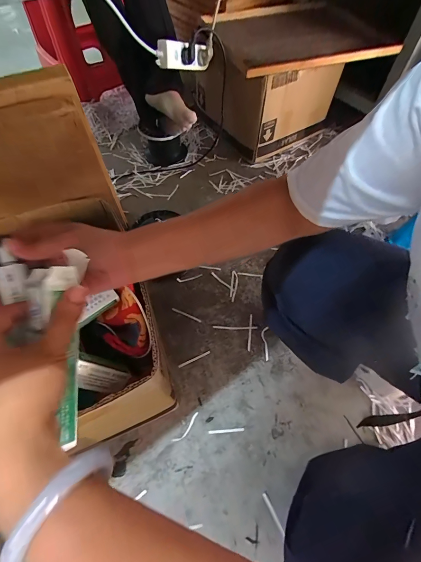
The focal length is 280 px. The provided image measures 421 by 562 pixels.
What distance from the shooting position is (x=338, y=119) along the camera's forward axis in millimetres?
1094

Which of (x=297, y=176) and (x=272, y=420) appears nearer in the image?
(x=297, y=176)

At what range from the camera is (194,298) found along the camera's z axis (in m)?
0.723

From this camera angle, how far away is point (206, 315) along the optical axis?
2.317 ft

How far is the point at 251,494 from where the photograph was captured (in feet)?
1.698

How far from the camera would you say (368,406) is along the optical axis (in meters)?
0.602

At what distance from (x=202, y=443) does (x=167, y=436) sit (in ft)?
0.239

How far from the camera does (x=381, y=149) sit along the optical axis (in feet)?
0.782

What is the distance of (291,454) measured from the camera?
21.98 inches

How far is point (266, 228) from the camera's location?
1.049ft

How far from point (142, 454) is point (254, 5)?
1464 mm

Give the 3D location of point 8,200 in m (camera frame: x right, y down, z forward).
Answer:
(-0.320, -0.127, 0.446)

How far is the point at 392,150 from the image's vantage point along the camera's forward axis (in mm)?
234

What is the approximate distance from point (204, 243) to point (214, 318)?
41.7cm

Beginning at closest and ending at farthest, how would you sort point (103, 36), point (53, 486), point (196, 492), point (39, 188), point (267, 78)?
point (53, 486)
point (39, 188)
point (196, 492)
point (103, 36)
point (267, 78)

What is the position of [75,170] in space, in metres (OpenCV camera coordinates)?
(-0.215, -0.176, 0.449)

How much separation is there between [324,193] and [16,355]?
299mm

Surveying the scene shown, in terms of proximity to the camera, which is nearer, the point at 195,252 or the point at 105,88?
the point at 195,252

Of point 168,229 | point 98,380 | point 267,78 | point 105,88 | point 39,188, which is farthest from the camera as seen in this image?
point 105,88

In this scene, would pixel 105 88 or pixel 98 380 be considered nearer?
pixel 98 380

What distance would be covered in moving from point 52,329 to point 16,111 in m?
0.285

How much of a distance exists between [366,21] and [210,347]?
1.332 m

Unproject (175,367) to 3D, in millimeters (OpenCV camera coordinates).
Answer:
(-79, 193, 634)
